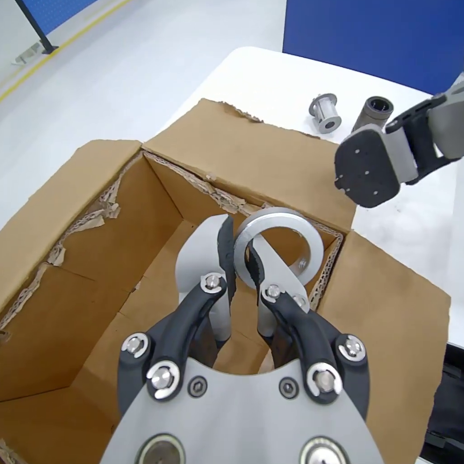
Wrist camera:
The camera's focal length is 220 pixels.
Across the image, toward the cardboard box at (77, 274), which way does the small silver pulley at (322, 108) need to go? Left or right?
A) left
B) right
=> A
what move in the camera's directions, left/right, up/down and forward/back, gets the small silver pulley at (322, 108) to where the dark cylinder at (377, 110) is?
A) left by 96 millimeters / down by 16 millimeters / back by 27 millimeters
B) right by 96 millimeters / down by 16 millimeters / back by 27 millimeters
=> B
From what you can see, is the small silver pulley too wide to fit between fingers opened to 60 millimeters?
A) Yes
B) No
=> B
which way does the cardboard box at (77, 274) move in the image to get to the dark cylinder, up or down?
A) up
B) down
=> A
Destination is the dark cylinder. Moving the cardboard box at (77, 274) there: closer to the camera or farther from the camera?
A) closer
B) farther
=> B
